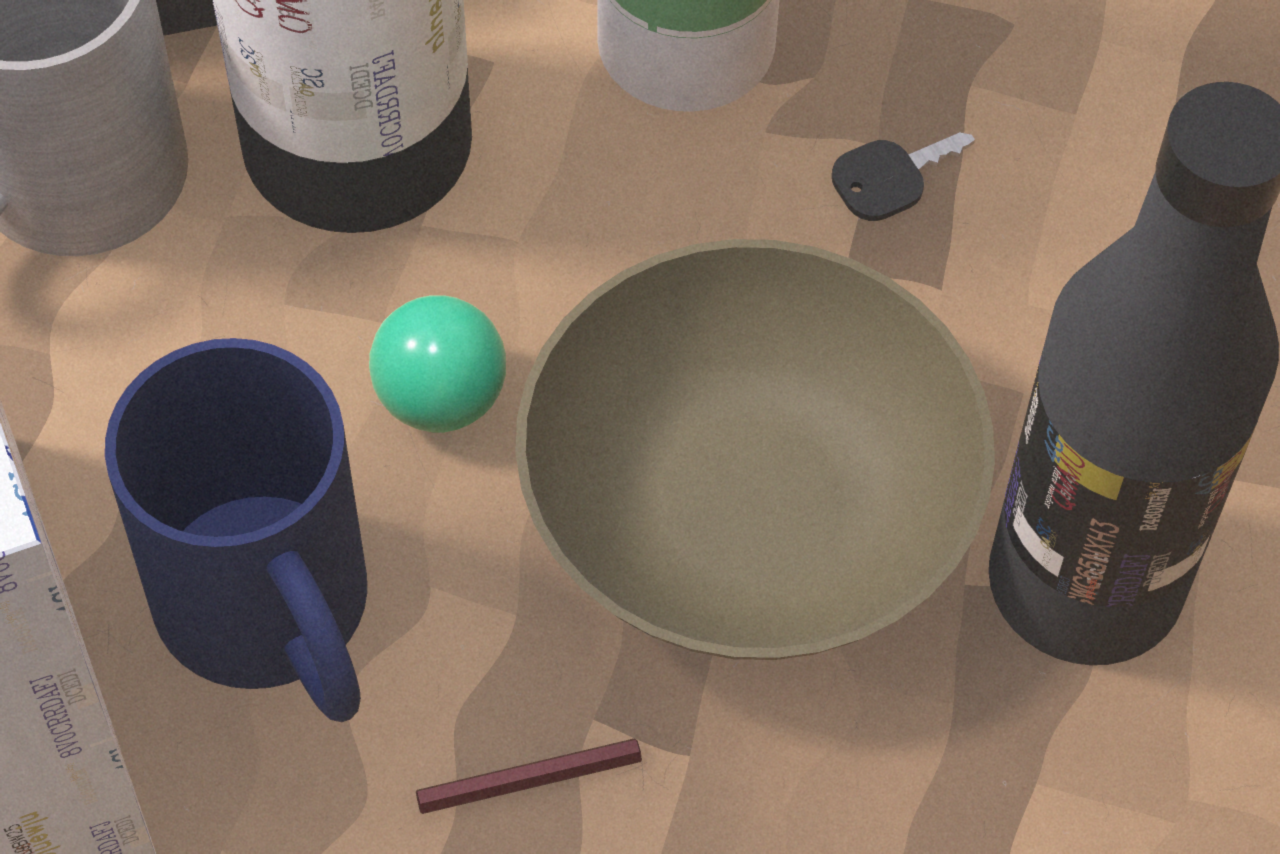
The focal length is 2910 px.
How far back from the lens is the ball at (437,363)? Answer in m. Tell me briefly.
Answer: Maybe 0.870 meters.
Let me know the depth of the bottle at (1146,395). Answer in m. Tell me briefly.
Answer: Roughly 0.739 meters from the viewpoint.
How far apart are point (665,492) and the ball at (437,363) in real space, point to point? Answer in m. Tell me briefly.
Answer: About 0.081 meters.
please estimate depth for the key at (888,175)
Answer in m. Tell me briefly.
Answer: 0.948 meters.
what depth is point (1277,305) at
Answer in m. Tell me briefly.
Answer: Looks like 0.930 meters.
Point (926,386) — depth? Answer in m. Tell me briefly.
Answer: Depth: 0.884 meters.
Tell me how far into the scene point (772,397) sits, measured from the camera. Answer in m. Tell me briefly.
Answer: It's 0.905 meters away.
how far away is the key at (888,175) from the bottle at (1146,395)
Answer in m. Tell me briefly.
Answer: Roughly 0.228 meters in a straight line.
